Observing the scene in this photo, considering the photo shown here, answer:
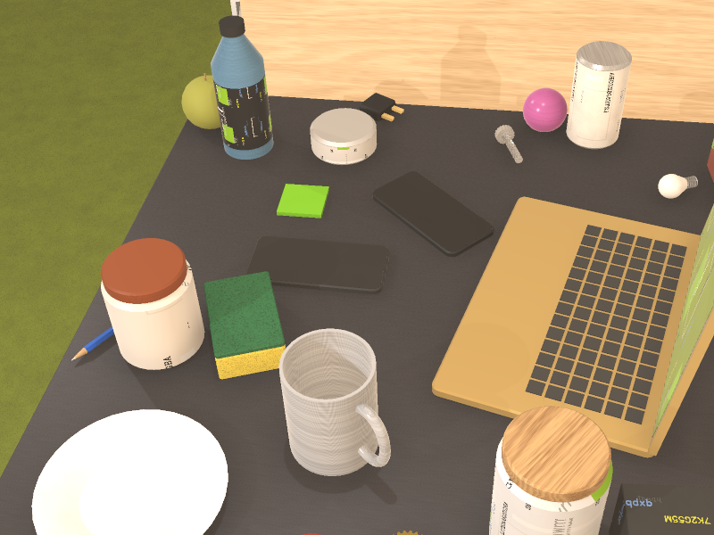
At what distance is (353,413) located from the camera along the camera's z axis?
827 millimetres

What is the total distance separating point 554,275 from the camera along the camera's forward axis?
1.044 m

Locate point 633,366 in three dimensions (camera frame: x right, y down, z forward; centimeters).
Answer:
(27.2, 9.7, 94.5)

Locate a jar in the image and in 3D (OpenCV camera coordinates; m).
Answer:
(152, 303), at (-0.196, 0.035, 0.919)

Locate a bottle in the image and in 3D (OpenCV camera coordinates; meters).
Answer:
[241,93], at (-0.141, -0.213, 1.172)

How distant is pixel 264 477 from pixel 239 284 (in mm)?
223

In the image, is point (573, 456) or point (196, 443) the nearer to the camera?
point (573, 456)

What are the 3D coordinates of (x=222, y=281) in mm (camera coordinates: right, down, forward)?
(-143, 15, 1020)

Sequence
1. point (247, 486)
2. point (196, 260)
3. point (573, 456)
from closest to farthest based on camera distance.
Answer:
point (573, 456)
point (247, 486)
point (196, 260)

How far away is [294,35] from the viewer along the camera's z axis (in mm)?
1570

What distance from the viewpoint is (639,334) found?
3.203ft

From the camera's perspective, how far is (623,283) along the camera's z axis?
1.030 metres

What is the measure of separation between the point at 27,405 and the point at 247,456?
55.65 inches

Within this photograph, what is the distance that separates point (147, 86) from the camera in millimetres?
3110

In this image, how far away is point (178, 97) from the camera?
3053mm

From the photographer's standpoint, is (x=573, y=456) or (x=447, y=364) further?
(x=447, y=364)

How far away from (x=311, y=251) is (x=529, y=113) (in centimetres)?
35.4

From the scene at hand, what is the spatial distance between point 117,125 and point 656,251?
7.251ft

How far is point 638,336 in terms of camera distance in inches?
38.31
